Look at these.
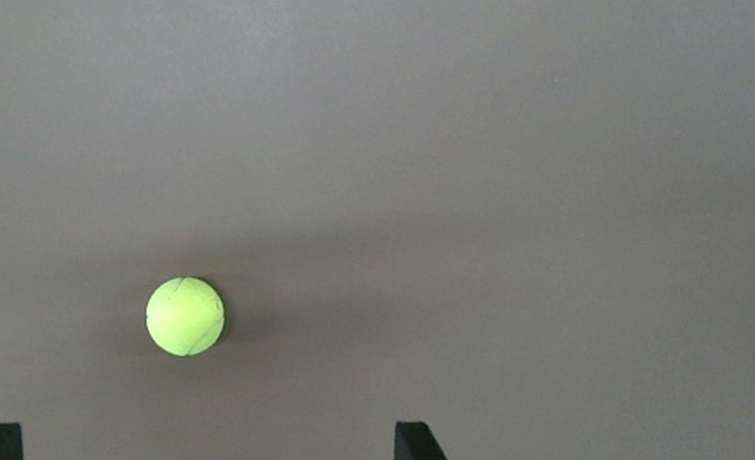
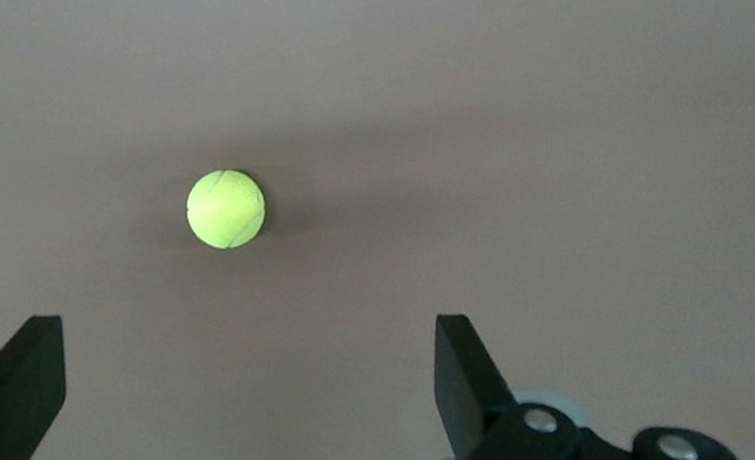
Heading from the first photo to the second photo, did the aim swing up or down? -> down
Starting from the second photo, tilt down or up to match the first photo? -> up
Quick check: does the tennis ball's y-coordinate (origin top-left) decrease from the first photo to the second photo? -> yes
